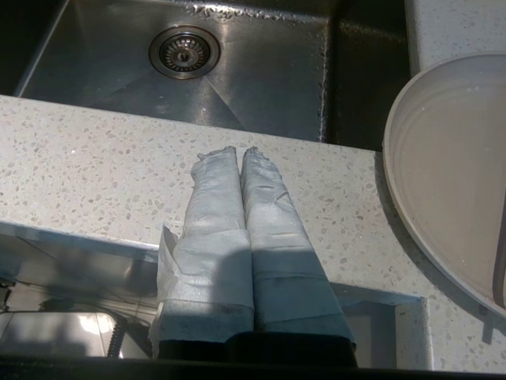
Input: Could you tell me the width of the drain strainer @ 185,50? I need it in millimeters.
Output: My estimate is 117 mm.
